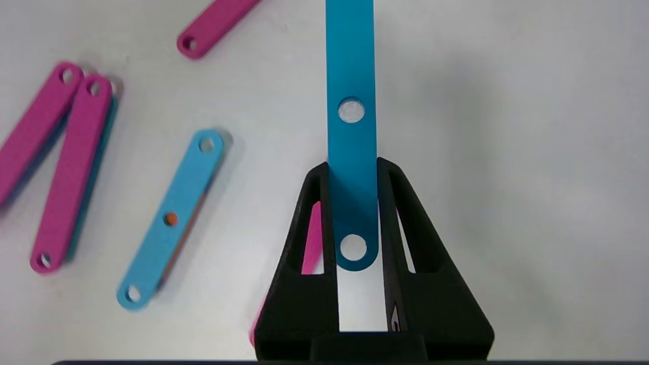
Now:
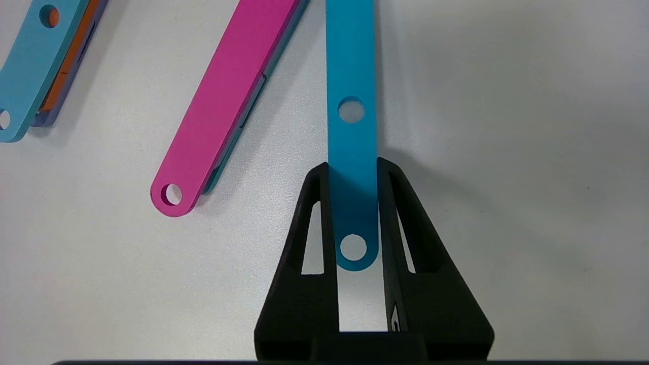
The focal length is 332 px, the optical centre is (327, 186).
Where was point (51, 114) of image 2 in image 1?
[164, 282]
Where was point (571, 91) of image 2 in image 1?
[524, 239]
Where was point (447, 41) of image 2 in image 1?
[443, 214]
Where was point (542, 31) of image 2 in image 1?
[500, 203]
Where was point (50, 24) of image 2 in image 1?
[170, 223]
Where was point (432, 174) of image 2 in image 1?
hidden
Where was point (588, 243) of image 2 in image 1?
[554, 337]
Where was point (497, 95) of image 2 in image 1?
[479, 245]
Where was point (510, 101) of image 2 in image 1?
[488, 248]
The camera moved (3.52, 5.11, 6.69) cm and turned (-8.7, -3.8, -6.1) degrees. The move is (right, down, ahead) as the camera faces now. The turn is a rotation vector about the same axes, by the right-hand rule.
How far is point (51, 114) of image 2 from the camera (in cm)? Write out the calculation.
In image 1: (164, 282)
Lens distortion: small
Without the rotation = (164, 282) rotated by (8.7, 3.8, 6.1) degrees = (188, 212)
Parallax in x = 188 - 51 = 137 px
Pixels from centre = 188 - 327 = -139 px
Depth = (focal length * move right - pixels from centre * move ahead) / parallax = (332 * 3.52 - (-139) * 6.69) / 137 = (1168.64 - (-929.91)) / 137 = 2098.55 / 137 = 15.3 cm
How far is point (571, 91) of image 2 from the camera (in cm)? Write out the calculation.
In image 1: (524, 239)
Lens distortion: small
Without the rotation = (524, 239) rotated by (8.7, 3.8, 6.1) degrees = (547, 212)
Parallax in y = 212 - 91 = 121 px
Pixels from centre = 212 - 186 = 26 px
Depth = (focal length * move down - pixels from centre * move ahead) / parallax = (332 * 5.11 - 26 * 6.69) / 121 = (1696.52 - 173.94) / 121 = 1522.58 / 121 = 12.6 cm
